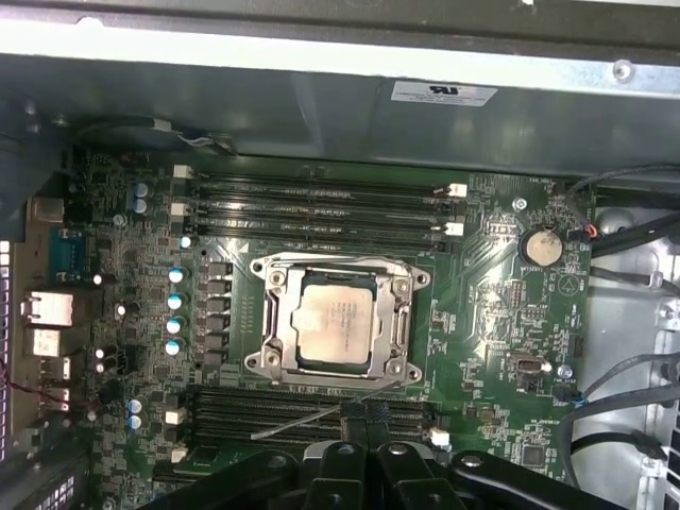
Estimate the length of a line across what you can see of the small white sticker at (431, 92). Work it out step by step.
Actual size ≈ 3.0 cm
Edges: (394, 90), (491, 97)
Size in the image = sqrt((491 - 394)^2 + (97 - 90)^2) = 97 px
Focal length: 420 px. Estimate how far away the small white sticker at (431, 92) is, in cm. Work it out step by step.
Distance = focal length * actual size / size in the image = 420 * 3.0 / 97 = 13.0 cm
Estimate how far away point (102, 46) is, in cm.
9.2
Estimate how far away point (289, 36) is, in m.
0.091
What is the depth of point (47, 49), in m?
0.092
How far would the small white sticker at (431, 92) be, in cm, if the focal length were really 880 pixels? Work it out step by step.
Distance = focal length * actual size / size in the image = 880 * 3.0 / 97 = 27.2 cm
